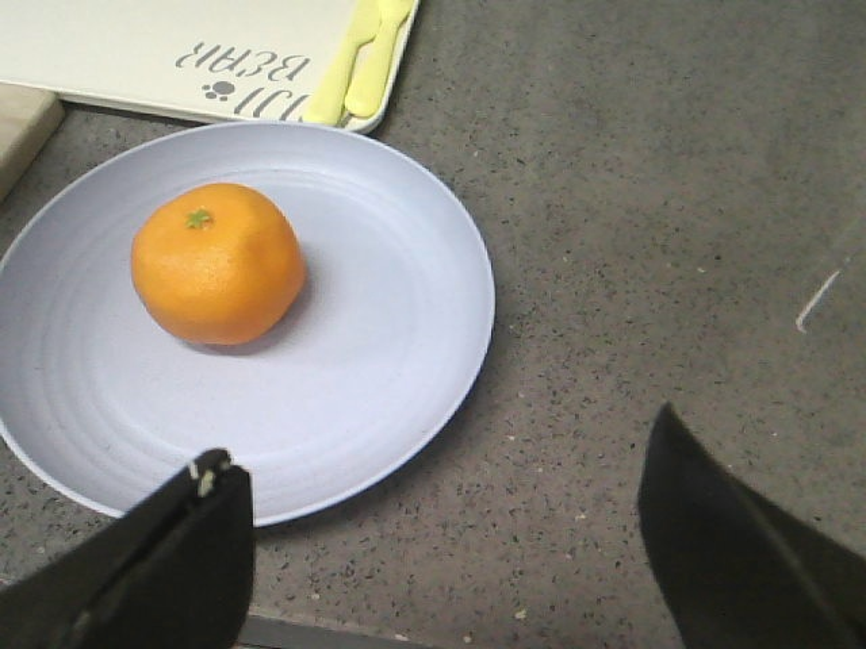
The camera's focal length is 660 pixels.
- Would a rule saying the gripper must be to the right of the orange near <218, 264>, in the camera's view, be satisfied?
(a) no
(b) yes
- (b)
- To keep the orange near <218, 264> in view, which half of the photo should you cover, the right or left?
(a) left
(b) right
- (b)
